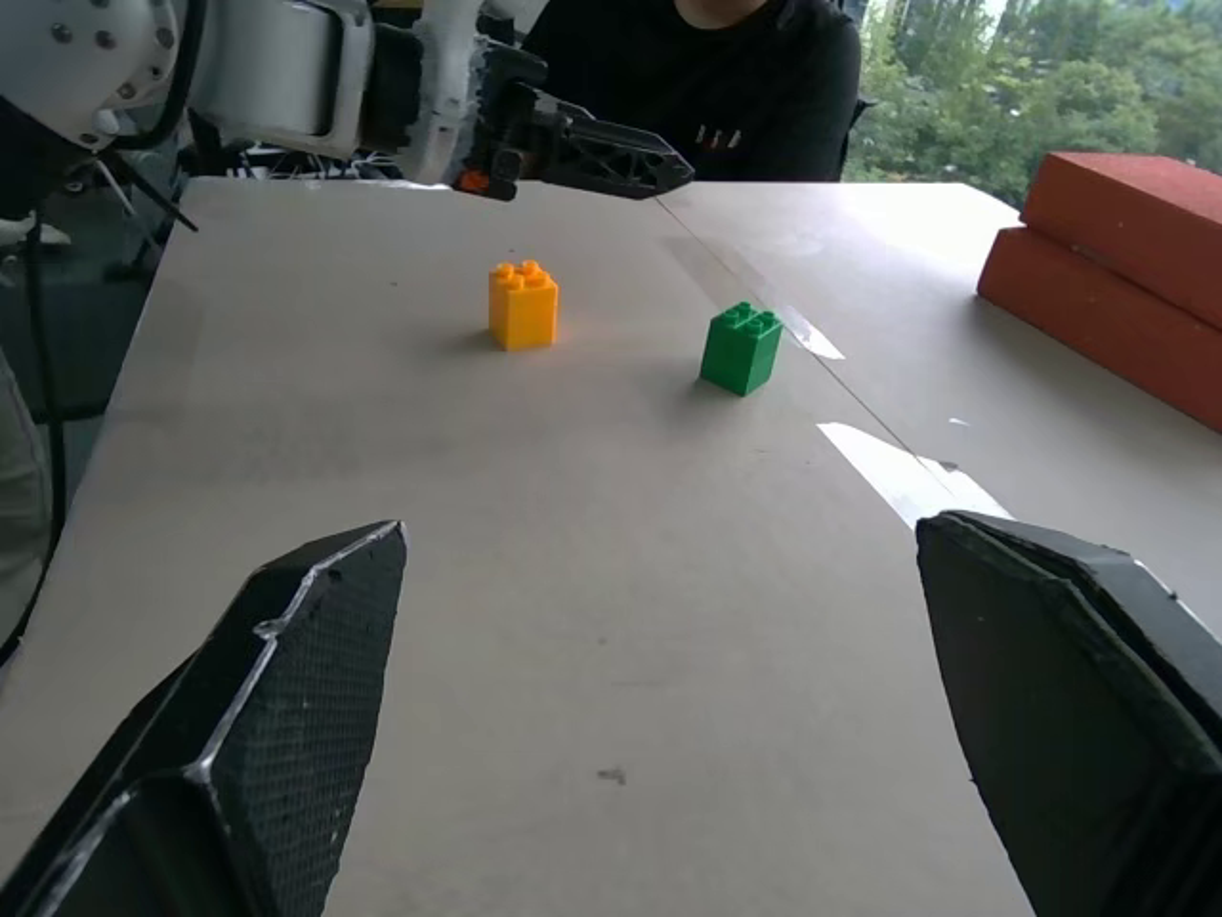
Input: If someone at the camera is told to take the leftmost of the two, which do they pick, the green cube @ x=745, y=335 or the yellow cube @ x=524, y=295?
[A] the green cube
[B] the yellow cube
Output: B
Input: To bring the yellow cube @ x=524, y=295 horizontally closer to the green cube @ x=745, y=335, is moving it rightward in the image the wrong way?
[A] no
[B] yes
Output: A
